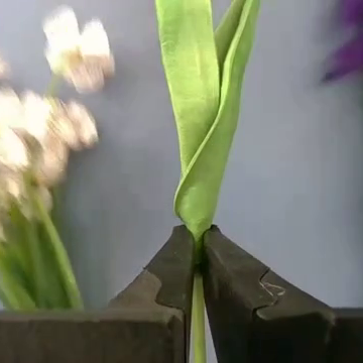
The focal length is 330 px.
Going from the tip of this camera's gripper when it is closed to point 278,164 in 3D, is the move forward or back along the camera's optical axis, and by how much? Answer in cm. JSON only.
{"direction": "forward", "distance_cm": 5.8}

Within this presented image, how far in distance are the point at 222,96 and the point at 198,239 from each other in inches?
1.74

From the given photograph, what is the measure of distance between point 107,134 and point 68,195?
41 millimetres

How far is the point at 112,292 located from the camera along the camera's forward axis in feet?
0.604

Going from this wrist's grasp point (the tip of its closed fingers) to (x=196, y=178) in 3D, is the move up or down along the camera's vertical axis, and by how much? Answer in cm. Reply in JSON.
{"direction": "up", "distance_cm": 2.1}

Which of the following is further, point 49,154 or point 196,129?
point 49,154

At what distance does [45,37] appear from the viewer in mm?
176

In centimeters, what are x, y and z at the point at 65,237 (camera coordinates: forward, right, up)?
(18.4, -6.7, -3.2)

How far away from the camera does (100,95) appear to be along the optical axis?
175 millimetres

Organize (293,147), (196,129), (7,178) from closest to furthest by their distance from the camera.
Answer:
1. (196,129)
2. (7,178)
3. (293,147)

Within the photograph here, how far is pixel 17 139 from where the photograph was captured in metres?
0.140

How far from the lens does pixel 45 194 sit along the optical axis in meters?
0.153

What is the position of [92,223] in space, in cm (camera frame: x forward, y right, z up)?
(18.2, -5.1, -2.4)

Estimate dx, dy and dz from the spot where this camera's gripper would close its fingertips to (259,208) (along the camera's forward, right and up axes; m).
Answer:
(0.061, 0.035, 0.006)

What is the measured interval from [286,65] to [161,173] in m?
0.083

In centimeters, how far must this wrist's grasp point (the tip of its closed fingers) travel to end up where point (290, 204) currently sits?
7.8

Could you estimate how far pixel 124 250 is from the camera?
18.1 cm

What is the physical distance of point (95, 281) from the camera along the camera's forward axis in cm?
18.5

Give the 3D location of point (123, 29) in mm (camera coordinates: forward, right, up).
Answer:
(171, -31, 80)

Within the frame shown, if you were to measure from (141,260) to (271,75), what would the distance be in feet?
0.390

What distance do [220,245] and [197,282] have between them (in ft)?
0.044

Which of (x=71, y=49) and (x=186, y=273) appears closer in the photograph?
(x=186, y=273)

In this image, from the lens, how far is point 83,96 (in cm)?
17.6

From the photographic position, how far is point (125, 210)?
17.9cm

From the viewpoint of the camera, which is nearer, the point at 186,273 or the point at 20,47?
the point at 186,273

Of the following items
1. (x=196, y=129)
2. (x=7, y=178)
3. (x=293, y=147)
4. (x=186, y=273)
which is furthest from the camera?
(x=293, y=147)

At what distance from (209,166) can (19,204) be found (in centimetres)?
9.5
